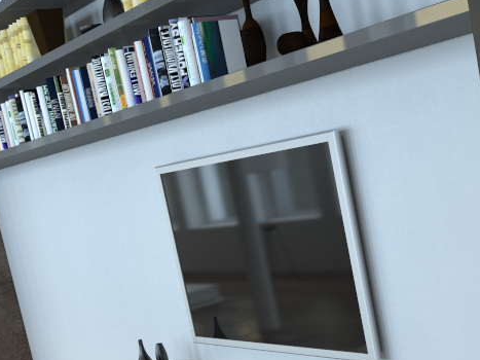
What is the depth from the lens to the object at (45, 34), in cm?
405.2
